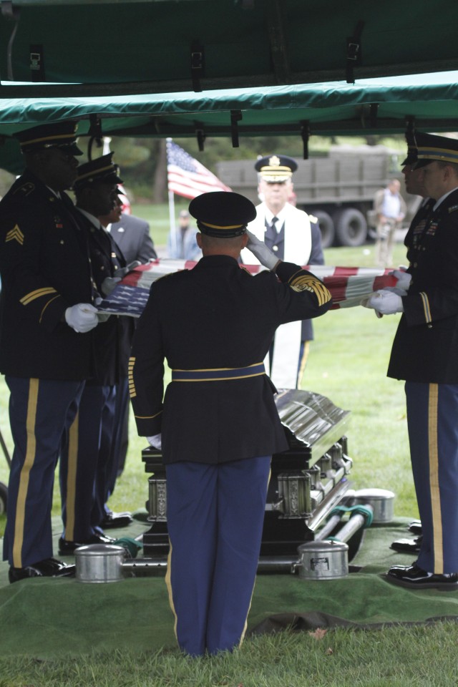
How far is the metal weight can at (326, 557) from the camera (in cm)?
874.2
